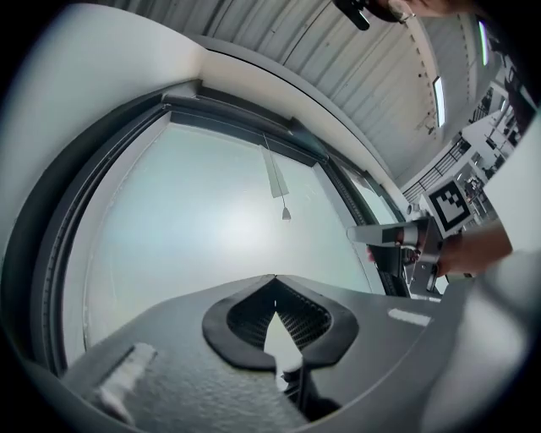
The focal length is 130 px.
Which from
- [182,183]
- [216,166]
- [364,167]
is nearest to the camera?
[182,183]

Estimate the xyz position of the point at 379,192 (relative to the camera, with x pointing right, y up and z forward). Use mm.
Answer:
(1711, 312, 1670)

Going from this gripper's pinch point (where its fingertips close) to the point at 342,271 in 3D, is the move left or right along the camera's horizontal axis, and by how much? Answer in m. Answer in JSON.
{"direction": "right", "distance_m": 0.219}

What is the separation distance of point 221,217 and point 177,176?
0.514ft

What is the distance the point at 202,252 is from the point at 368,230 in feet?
0.896

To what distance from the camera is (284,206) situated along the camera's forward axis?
386 millimetres

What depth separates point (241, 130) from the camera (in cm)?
45.7

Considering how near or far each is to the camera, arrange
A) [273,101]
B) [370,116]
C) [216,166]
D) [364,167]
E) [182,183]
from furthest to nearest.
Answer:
[364,167]
[370,116]
[273,101]
[216,166]
[182,183]

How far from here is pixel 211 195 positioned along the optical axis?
283 millimetres

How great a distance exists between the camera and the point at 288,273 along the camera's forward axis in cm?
26.5

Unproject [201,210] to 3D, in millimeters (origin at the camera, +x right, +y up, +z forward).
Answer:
(-148, 4, 251)

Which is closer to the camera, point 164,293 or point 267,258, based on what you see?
point 164,293

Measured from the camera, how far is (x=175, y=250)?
18.5 centimetres

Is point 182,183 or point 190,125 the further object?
point 190,125

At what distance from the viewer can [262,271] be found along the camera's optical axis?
0.241 meters

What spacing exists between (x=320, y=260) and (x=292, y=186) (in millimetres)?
280

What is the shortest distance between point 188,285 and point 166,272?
0.041 metres

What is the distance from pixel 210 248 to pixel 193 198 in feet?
0.394

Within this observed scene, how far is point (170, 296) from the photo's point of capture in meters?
0.143

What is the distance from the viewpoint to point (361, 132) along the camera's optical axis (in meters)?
1.353

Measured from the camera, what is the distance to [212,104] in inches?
14.30

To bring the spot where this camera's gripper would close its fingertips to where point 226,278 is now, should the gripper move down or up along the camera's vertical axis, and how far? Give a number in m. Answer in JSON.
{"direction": "down", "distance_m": 0.064}

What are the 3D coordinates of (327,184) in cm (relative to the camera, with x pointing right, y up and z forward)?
(29.2, 14.2, 62.6)

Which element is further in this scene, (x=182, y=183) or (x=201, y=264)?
(x=182, y=183)

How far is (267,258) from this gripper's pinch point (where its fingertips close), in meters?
0.160

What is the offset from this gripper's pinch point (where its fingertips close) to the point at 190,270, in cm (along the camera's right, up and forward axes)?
(-14.2, -4.4, 7.2)

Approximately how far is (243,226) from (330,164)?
2.050 feet
